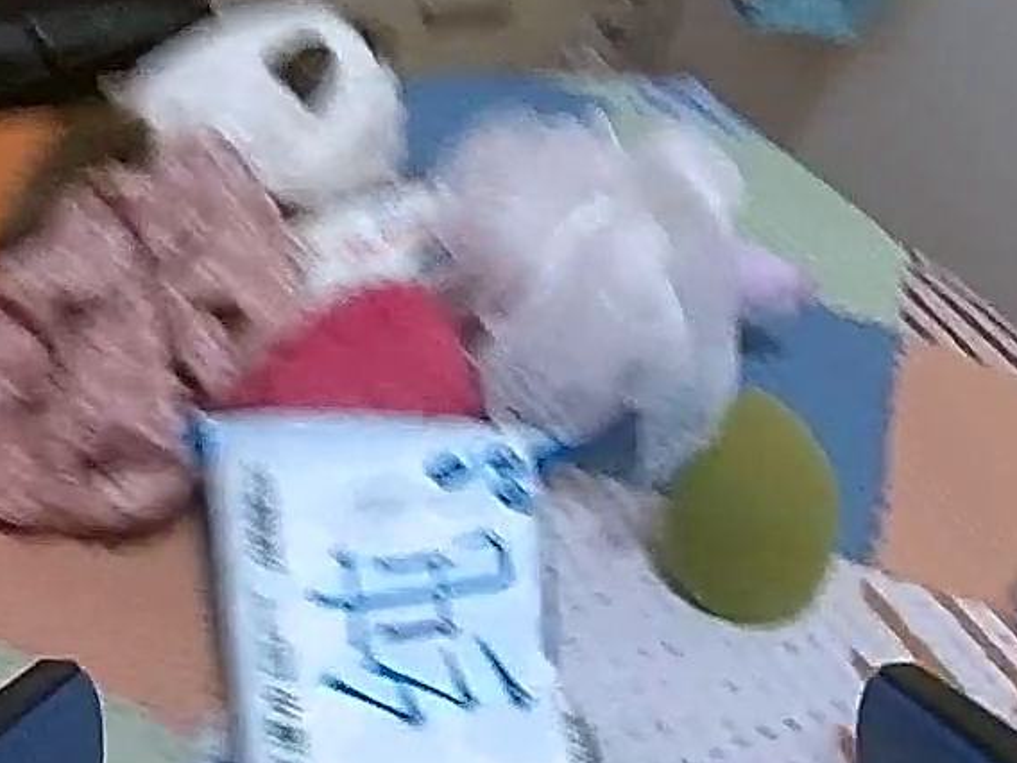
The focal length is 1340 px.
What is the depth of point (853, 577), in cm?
32.0
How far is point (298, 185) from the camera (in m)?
0.366
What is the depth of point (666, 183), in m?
0.307
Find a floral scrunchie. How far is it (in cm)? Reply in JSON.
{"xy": [95, 357], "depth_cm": 29.8}
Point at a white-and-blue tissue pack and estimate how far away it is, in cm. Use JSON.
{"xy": [400, 679], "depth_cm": 24.3}
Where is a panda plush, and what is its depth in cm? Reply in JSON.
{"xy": [274, 106], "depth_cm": 36.0}
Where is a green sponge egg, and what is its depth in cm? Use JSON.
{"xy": [749, 518], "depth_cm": 29.4}
